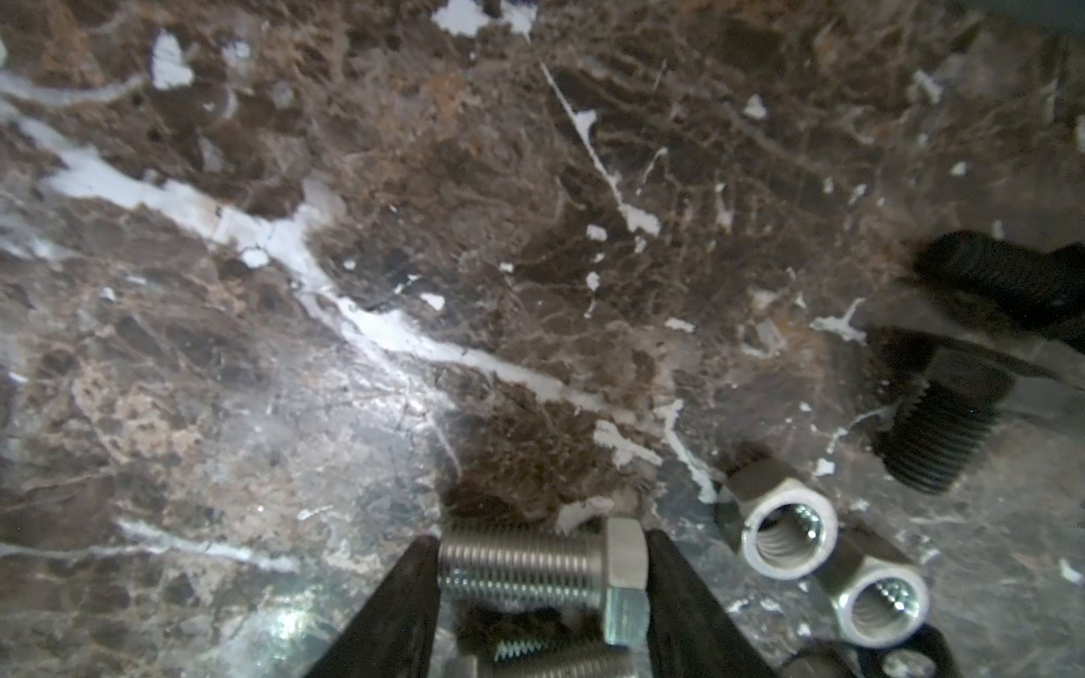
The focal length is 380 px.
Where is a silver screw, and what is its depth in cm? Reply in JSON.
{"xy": [510, 566], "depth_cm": 8.9}
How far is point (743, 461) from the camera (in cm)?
10.2
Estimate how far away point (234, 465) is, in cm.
9.9
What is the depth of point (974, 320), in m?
0.097
